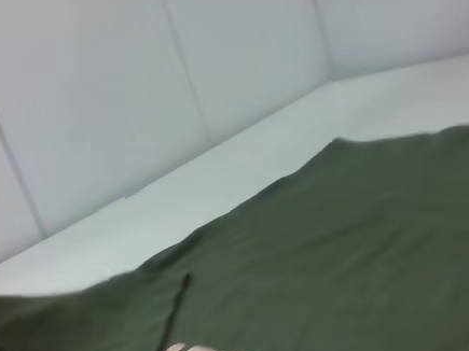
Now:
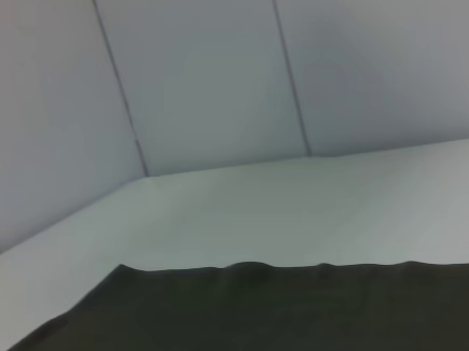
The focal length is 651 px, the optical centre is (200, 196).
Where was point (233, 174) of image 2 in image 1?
[426, 69]
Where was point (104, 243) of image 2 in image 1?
[310, 129]
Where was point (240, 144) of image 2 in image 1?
[434, 41]
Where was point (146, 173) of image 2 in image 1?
[335, 78]
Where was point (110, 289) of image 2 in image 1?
[328, 156]
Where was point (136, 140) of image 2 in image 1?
[327, 46]
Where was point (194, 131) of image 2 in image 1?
[386, 32]
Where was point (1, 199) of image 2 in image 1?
[216, 98]
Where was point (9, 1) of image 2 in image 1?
out of view
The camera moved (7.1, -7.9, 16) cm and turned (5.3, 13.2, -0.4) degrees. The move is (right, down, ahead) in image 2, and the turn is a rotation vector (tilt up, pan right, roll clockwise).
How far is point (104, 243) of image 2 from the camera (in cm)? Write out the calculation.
Match in image 1: (310, 129)
Lens distortion: small
With the camera's turn undone = (310, 129) rotated by (-5.3, -13.2, 0.4) degrees = (159, 190)
Parallax in x = 159 - 104 = 55 px
Pixels from centre = 159 - 200 = -41 px
Depth = (focal length × move right - pixels from centre × move ahead) / parallax = (651 × 7.1 - (-41) × 16) / 55 = (4622.1 - (-656)) / 55 = 5278.1 / 55 = 96.0 cm
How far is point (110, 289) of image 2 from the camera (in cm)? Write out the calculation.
Match in image 1: (328, 156)
Lens distortion: small
With the camera's turn undone = (328, 156) rotated by (-5.3, -13.2, 0.4) degrees = (176, 217)
Parallax in y = 217 - 289 = -72 px
Pixels from centre = 217 - 196 = 21 px
Depth = (focal length × move down - pixels from centre × move ahead) / parallax = (651 × (-7.9) - 21 × 16) / (-72) = (-5142.9 - 336) / (-72) = -5478.9 / (-72) = 76.1 cm
